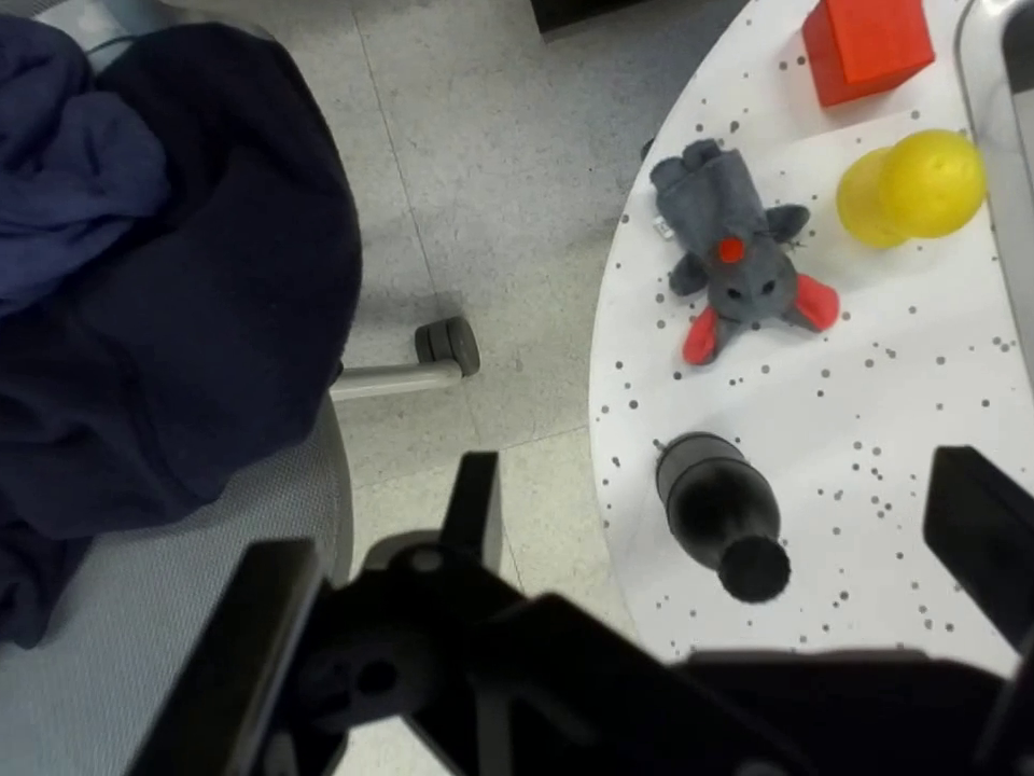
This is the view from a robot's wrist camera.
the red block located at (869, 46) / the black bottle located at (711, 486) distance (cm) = 14.4
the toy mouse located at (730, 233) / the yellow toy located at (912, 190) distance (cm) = 5.4
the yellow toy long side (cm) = 4.9
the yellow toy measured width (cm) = 2.9
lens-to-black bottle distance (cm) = 21.9
